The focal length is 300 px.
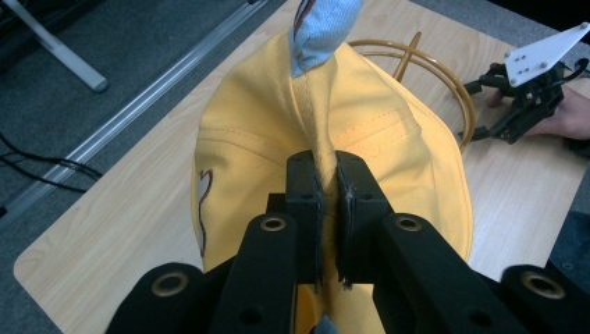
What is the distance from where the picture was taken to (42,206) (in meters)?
1.125

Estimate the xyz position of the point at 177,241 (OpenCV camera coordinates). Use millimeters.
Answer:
(-172, 108, 440)

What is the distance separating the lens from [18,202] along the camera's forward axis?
1.130 m

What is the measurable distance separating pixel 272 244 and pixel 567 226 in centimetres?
63.5

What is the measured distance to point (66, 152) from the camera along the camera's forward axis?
1.207 metres

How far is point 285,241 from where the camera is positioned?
6.8cm

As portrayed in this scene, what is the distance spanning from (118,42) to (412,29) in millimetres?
1406

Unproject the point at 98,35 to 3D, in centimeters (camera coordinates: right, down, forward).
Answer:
(-95.7, -64.1, 145.5)

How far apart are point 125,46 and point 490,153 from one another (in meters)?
1.555

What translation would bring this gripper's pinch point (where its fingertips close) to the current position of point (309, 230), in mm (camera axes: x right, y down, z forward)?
(-6, 10, -31)

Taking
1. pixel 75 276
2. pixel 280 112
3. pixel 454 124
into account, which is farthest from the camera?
pixel 454 124

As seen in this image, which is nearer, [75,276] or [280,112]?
[280,112]

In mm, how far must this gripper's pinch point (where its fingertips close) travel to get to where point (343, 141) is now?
26

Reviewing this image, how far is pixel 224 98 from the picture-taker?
0.149 m

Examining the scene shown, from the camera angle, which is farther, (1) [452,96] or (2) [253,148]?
(1) [452,96]

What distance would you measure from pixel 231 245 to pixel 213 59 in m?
1.386

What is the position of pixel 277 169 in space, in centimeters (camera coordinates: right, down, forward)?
(-0.8, 0.1, 13.8)

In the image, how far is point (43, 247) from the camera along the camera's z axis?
44.5 cm

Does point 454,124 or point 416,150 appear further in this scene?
point 454,124

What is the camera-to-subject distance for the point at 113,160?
1.187m

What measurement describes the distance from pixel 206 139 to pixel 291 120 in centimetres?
5.4

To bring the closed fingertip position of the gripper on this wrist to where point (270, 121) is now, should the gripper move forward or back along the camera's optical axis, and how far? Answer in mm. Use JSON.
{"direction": "forward", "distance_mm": 20}

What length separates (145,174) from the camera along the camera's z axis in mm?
484

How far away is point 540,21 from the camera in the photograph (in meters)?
1.316

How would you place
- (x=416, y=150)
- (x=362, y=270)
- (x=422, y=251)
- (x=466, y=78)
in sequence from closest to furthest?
(x=422, y=251), (x=362, y=270), (x=416, y=150), (x=466, y=78)

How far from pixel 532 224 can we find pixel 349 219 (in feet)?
1.569

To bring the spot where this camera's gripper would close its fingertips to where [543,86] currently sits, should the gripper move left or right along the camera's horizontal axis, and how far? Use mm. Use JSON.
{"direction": "right", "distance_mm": 301}
